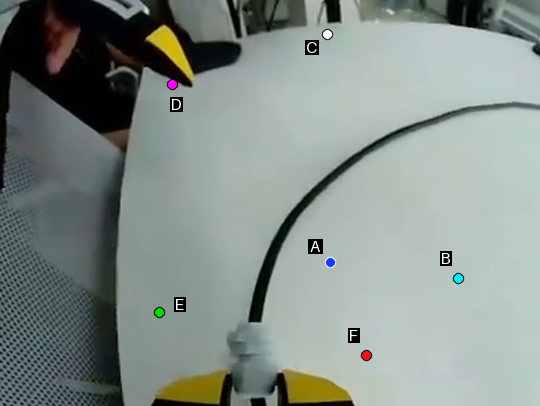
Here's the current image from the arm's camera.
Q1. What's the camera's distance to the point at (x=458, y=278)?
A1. 0.158m

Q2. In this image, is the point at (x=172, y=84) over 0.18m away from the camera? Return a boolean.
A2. True

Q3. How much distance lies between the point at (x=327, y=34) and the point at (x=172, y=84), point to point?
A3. 0.256m

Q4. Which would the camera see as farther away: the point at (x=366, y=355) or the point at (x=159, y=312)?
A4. The point at (x=159, y=312)

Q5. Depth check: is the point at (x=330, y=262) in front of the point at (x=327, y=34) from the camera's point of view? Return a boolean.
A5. True

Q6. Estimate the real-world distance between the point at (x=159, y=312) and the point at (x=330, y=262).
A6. 0.114m

